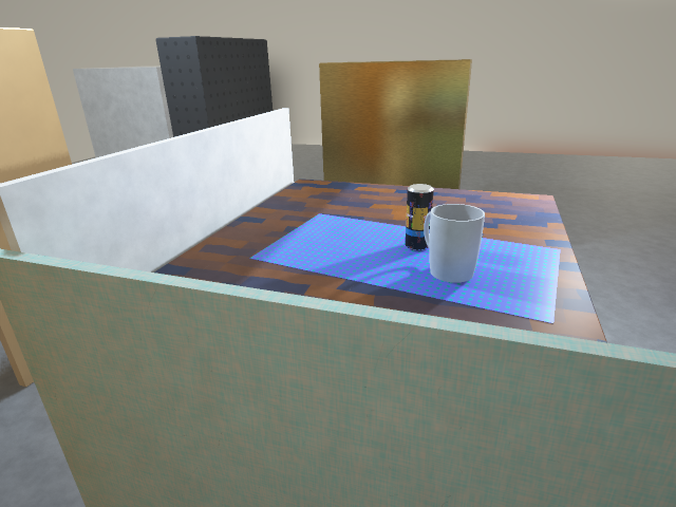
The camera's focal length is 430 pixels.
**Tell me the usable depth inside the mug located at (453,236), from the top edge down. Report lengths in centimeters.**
11.9

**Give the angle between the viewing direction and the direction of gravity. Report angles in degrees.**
65

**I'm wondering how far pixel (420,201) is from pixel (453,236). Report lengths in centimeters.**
14.7

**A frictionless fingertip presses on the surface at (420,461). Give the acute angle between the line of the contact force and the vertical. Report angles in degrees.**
90

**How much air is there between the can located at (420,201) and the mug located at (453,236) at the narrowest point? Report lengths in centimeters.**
2.1

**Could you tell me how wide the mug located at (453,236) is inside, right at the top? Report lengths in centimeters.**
8.9

